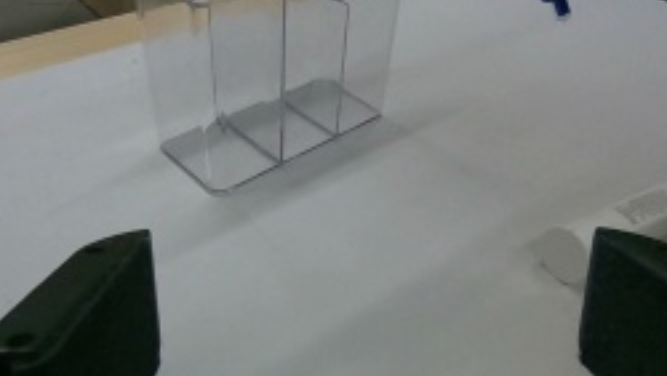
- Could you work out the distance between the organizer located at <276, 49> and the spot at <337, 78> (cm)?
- Roughly 5.1cm.
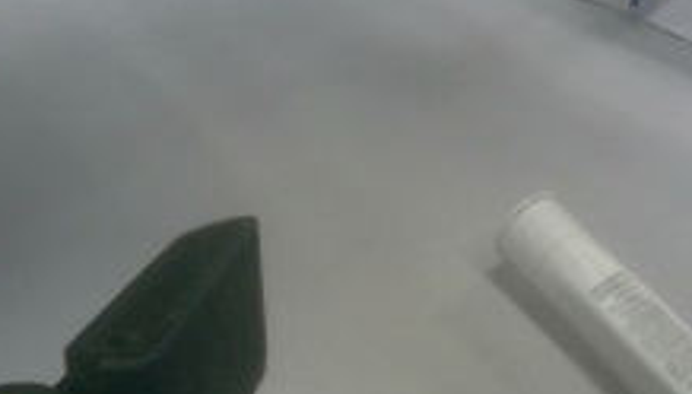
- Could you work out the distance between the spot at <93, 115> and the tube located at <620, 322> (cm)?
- Roughly 23.1cm.
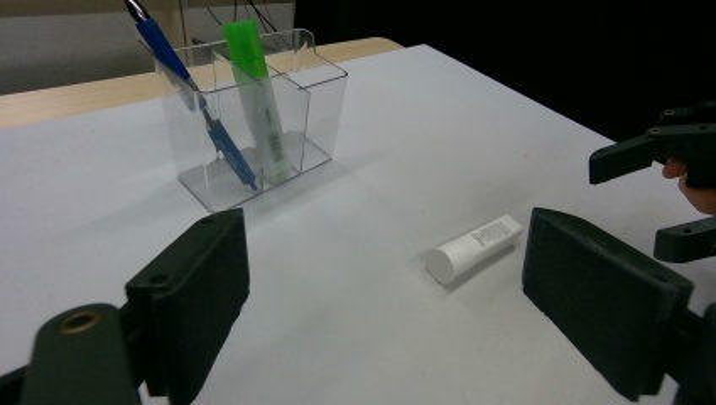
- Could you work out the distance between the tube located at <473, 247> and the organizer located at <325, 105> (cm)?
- Roughly 15.7cm.
